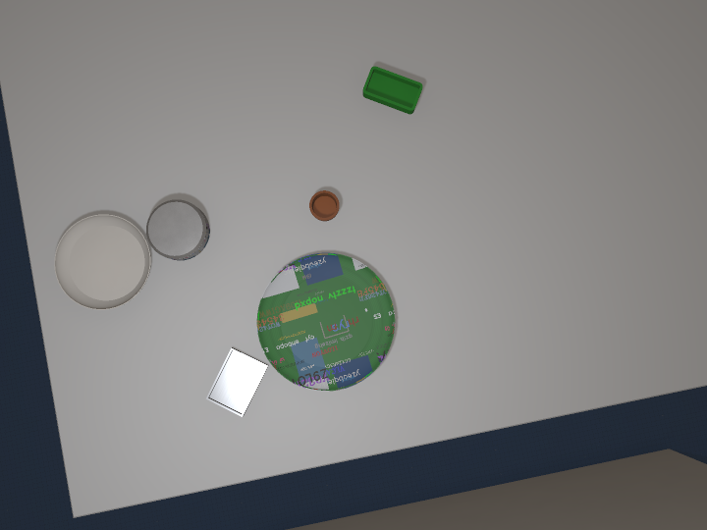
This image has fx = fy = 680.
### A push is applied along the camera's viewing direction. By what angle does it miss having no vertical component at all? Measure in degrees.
86

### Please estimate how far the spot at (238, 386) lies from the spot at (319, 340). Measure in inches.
5

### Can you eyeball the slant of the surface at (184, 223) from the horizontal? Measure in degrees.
0

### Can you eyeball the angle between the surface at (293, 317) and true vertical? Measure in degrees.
90

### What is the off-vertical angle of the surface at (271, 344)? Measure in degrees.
70

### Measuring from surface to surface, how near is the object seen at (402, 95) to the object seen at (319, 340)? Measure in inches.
9

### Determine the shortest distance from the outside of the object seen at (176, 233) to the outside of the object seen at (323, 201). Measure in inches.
6

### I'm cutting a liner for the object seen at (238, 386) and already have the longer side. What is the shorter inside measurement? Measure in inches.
2

